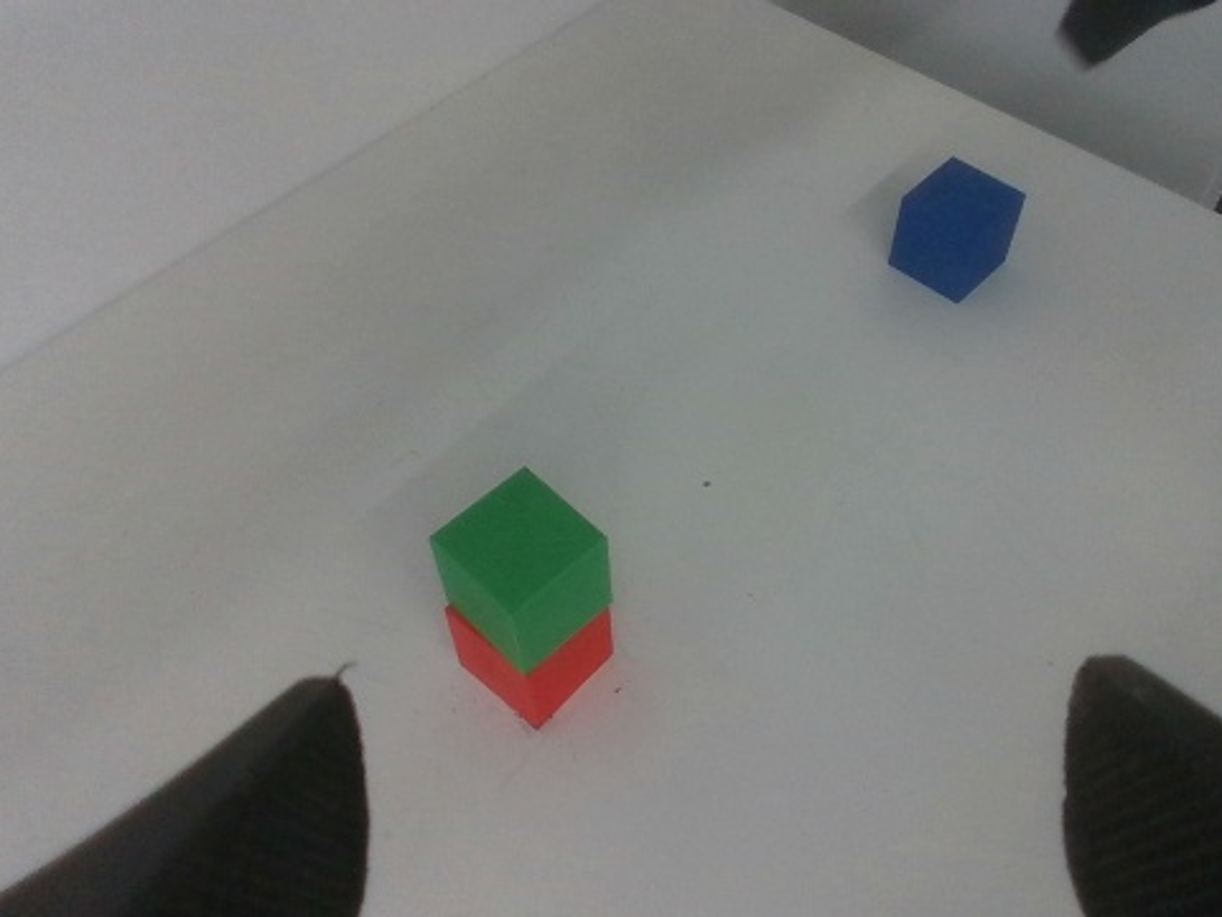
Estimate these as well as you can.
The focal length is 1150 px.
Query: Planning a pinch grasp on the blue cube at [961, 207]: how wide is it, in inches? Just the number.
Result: 2.5
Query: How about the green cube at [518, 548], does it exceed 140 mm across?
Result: no
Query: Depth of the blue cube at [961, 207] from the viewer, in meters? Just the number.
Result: 0.630
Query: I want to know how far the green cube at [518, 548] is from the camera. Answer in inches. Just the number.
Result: 17.6
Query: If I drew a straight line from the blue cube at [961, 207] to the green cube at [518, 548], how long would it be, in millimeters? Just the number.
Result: 331
